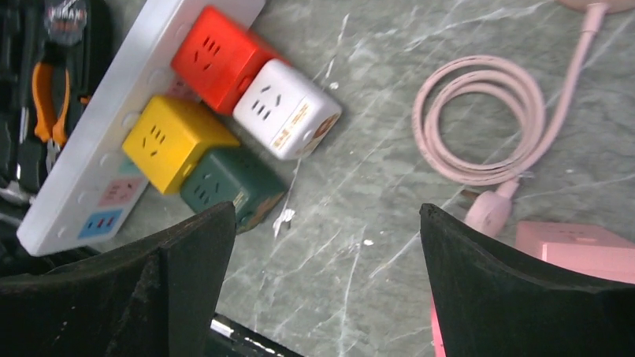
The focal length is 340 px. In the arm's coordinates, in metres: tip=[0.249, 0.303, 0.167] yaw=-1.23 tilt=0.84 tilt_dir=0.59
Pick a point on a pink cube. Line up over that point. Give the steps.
Pink cube: pixel (582, 248)
Spot straight below the gripper: (380, 176)
Offset right in the image ≈ 0.138 m
Offset up in the image ≈ -0.037 m
Image right, in the arm's axes = (cos(yaw), sin(yaw)) = (cos(-1.23), sin(-1.23)) = (0.334, -0.942)
Image up, in the arm's axes = (-sin(yaw), cos(yaw)) = (0.942, 0.334)
Move = offset right × image right + offset up × image up = 0.138 × (0.334, -0.942) + (-0.037) × (0.942, 0.334) = (0.011, -0.142) m
New position = tip + move = (0.249, 0.303) + (0.011, -0.142) = (0.260, 0.161) m
Length of the move = √(0.011² + (-0.142)²) = 0.142 m
Lined up to begin with (within 0.02 m)? 0.142 ≥ 0.02, so no
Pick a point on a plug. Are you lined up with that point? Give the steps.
Plug: pixel (223, 53)
Spot straight below the gripper: (380, 176)
Offset right in the image ≈ -0.107 m
Offset up in the image ≈ 0.095 m
Image right, in the arm's axes = (cos(yaw), sin(yaw)) = (cos(-1.23), sin(-1.23)) = (0.334, -0.942)
Image up, in the arm's axes = (-sin(yaw), cos(yaw)) = (0.942, 0.334)
Move = offset right × image right + offset up × image up = -0.107 × (0.334, -0.942) + 0.095 × (0.942, 0.334) = (0.054, 0.133) m
New position = tip + move = (0.249, 0.303) + (0.054, 0.133) = (0.303, 0.436) m
Length of the move = √(0.054² + 0.133²) = 0.144 m
Lined up (within 0.02 m)? 0.144 ≥ 0.02, so no
